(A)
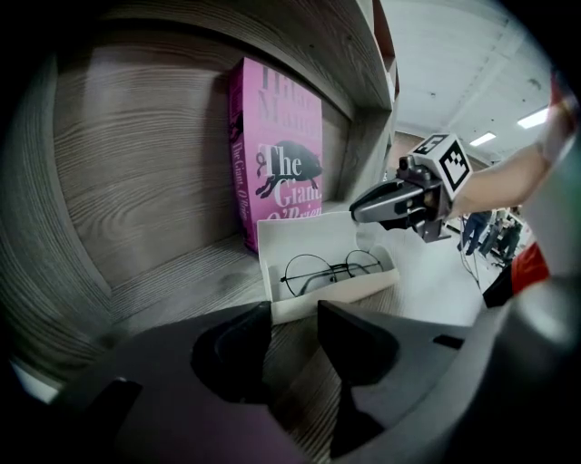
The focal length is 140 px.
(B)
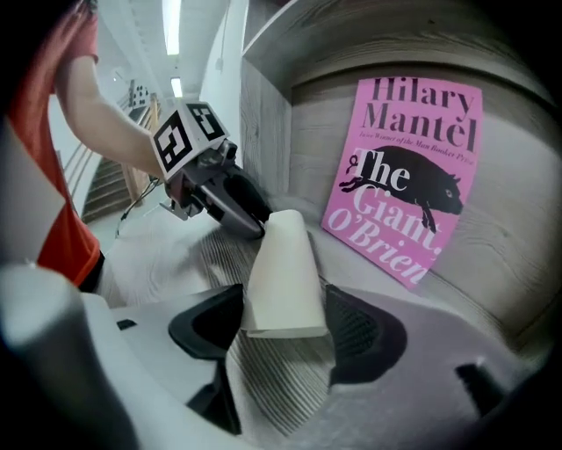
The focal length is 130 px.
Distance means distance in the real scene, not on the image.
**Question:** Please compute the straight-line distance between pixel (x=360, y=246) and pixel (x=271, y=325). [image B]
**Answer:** 15.5cm

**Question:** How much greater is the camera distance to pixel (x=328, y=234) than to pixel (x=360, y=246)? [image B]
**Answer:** By about 4.6cm.

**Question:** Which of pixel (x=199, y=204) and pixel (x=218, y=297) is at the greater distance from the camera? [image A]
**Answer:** The farther one is pixel (x=199, y=204).

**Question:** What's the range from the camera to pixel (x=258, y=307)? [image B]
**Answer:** Pixel (x=258, y=307) sits about 8.5cm away.

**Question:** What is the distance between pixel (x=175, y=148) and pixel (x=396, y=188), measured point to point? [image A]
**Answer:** It comes to 30.0cm.

